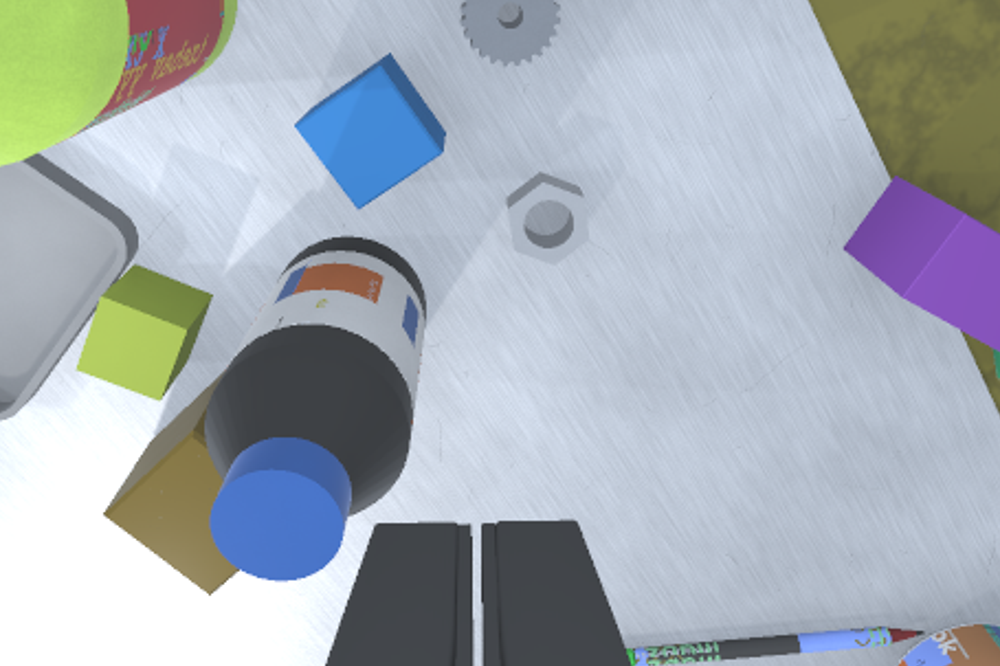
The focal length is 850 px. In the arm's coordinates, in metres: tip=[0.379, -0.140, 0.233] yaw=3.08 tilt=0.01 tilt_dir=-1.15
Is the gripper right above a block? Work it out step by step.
Block: at (372, 132)
Spot straight below the gripper: (474, 170)
Error right in the image ≈ -0.030 m
Error up in the image ≈ 0.020 m
Image right, in the arm's axes = (cos(yaw), sin(yaw)) = (cos(3.08), sin(3.08)) = (-0.998, 0.062)
Image up, in the arm's axes = (-sin(yaw), cos(yaw)) = (-0.062, -0.998)
Move = error right × image right + error up × image up = -0.030 × (-0.998, 0.062) + 0.020 × (-0.062, -0.998) = (0.029, -0.022) m
Goal = tip + move = (0.379, -0.140) + (0.029, -0.022) = (0.408, -0.162) m
Length of the move = √(0.029² + (-0.022)²) = 0.036 m
Lined up (within 0.02 m)? 0.036 ≥ 0.02, so no
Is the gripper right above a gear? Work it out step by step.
Gear: at (519, 34)
Spot straight below the gripper: (474, 170)
Error right in the image ≈ 0.014 m
Error up in the image ≈ 0.048 m
Image right, in the arm's axes = (cos(yaw), sin(yaw)) = (cos(3.08), sin(3.08)) = (-0.998, 0.062)
Image up, in the arm's axes = (-sin(yaw), cos(yaw)) = (-0.062, -0.998)
Move = error right × image right + error up × image up = 0.014 × (-0.998, 0.062) + 0.048 × (-0.062, -0.998) = (-0.017, -0.047) m
Goal = tip + move = (0.379, -0.140) + (-0.017, -0.047) = (0.362, -0.187) m
Length of the move = √((-0.017)² + (-0.047)²) = 0.050 m
Lined up (within 0.02 m)? 0.050 ≥ 0.02, so no
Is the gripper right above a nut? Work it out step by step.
Nut: at (554, 240)
Spot straight below the gripper: (474, 170)
Error right in the image ≈ 0.027 m
Error up in the image ≈ -0.022 m
Image right, in the arm's axes = (cos(yaw), sin(yaw)) = (cos(3.08), sin(3.08)) = (-0.998, 0.062)
Image up, in the arm's axes = (-sin(yaw), cos(yaw)) = (-0.062, -0.998)
Move = error right × image right + error up × image up = 0.027 × (-0.998, 0.062) + (-0.022) × (-0.062, -0.998) = (-0.026, 0.024) m
Goal = tip + move = (0.379, -0.140) + (-0.026, 0.024) = (0.353, -0.116) m
Length of the move = √((-0.026)² + 0.024²) = 0.035 m
Lined up (within 0.02 m)? 0.035 ≥ 0.02, so no
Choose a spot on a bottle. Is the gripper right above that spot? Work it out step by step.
Bottle: at (315, 407)
Spot straight below the gripper: (474, 170)
Error right in the image ≈ -0.039 m
Error up in the image ≈ -0.032 m
Image right, in the arm's axes = (cos(yaw), sin(yaw)) = (cos(3.08), sin(3.08)) = (-0.998, 0.062)
Image up, in the arm's axes = (-sin(yaw), cos(yaw)) = (-0.062, -0.998)
Move = error right × image right + error up × image up = -0.039 × (-0.998, 0.062) + (-0.032) × (-0.062, -0.998) = (0.041, 0.030) m
Goal = tip + move = (0.379, -0.140) + (0.041, 0.030) = (0.420, -0.110) m
Length of the move = √(0.041² + 0.030²) = 0.051 m
Lined up (within 0.02 m)? 0.051 ≥ 0.02, so no
